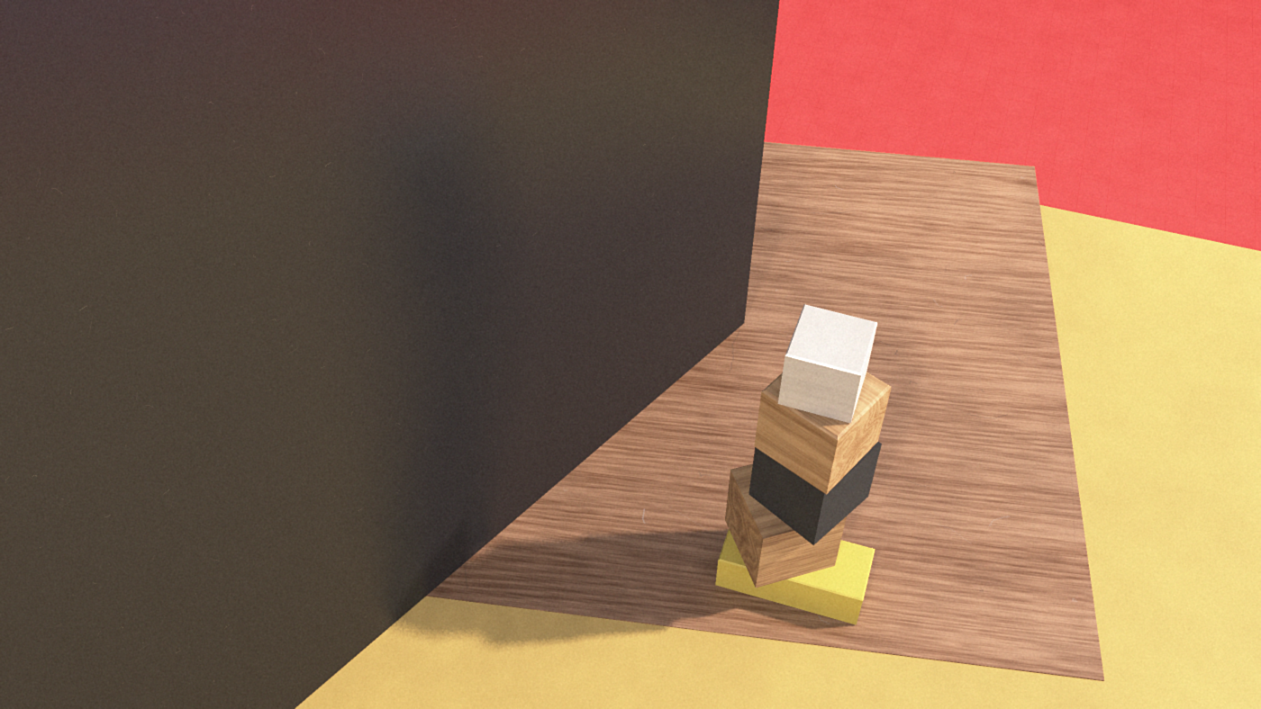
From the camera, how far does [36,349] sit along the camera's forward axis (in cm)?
29.5

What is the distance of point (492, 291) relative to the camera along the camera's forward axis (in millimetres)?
429

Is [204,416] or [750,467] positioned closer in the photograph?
[204,416]

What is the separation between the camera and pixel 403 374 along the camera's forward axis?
0.414 meters

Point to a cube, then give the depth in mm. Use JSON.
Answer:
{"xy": [826, 363], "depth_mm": 399}

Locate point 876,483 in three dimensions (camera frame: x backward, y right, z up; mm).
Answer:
(-545, 109, -57)

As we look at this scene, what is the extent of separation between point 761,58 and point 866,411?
0.157 m

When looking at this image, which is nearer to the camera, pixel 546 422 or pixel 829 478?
pixel 829 478

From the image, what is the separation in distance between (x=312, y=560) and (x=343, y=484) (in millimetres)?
32

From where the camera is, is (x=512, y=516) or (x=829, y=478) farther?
(x=512, y=516)

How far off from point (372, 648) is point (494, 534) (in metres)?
0.069

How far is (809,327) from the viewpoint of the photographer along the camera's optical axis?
0.410 metres

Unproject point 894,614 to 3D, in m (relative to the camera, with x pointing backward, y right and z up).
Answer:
(-0.500, 0.107, -0.105)

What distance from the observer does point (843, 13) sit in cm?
222.0

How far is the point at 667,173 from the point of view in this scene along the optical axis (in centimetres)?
48.0

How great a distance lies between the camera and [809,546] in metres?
0.475

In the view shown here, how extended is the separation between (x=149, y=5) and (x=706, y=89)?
0.242 meters

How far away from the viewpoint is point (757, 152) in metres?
0.529
